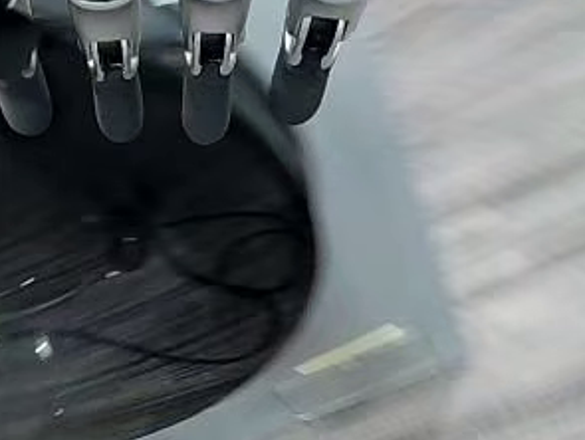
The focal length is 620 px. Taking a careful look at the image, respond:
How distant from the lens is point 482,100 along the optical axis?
919mm

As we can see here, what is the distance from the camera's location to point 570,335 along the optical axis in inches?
28.22

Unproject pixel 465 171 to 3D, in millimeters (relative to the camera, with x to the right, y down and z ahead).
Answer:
(207, -57, 867)

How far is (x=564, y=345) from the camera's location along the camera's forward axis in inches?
28.05

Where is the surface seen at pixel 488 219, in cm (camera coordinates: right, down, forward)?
(22.3, 0.2, 81.9)

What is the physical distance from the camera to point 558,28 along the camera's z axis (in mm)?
947

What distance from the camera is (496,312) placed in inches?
29.58

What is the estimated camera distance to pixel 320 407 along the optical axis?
2.126ft

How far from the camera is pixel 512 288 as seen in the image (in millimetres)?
762

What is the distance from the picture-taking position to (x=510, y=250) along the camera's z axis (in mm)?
788

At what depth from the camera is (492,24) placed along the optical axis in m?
0.99
